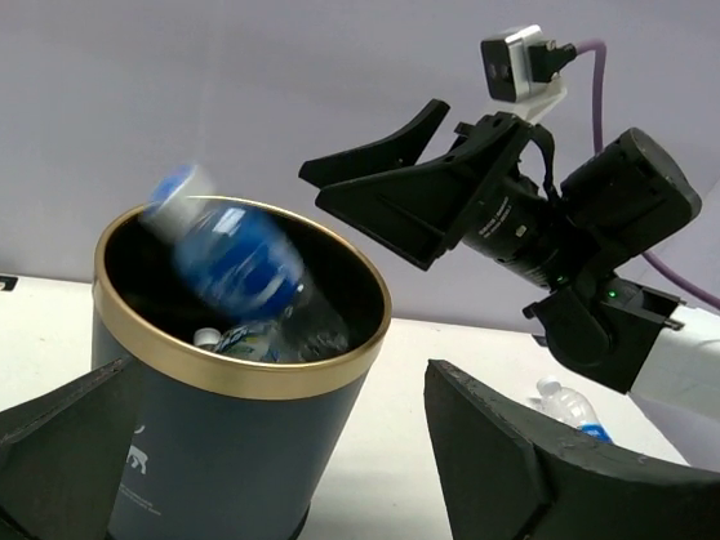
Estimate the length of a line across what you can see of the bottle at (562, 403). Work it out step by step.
Real size ≈ 11.4 cm
Opposite edges: (536, 387), (605, 430)
Size in the image = √((605 - 536)² + (430 - 387)²) = 81 px
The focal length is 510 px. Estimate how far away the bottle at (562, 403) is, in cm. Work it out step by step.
Depth = focal length · real size / size in the image = 510 · 11.4 / 81 = 71.8 cm
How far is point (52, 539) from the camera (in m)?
0.097
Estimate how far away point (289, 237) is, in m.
0.471
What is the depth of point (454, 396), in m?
0.119
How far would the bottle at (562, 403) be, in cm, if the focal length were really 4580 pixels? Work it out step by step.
Depth = focal length · real size / size in the image = 4580 · 11.4 / 81 = 644.6 cm
